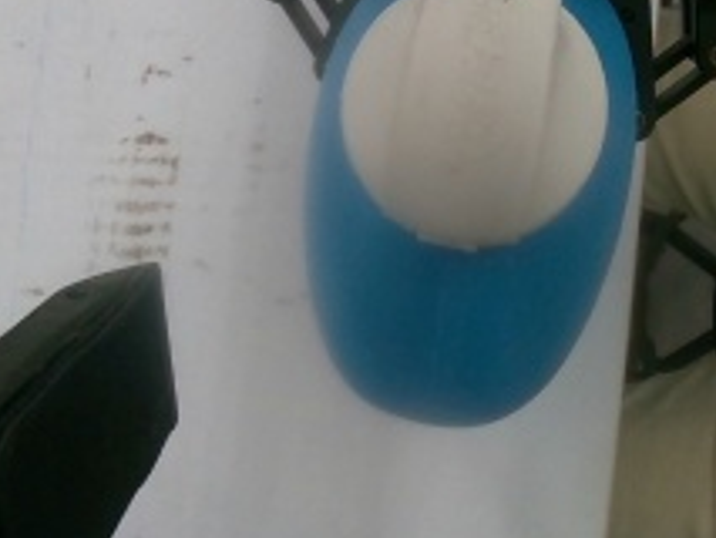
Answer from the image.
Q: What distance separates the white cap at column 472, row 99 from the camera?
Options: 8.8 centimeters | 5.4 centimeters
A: 8.8 centimeters
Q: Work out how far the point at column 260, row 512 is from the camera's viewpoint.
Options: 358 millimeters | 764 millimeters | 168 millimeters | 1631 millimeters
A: 358 millimeters
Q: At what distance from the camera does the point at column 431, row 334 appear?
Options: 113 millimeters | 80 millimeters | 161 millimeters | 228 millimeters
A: 113 millimeters
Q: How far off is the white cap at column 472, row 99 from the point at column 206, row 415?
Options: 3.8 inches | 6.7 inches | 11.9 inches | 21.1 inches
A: 11.9 inches
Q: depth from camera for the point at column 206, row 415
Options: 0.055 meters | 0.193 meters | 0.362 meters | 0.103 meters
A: 0.362 meters
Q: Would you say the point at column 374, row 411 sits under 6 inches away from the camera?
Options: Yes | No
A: No
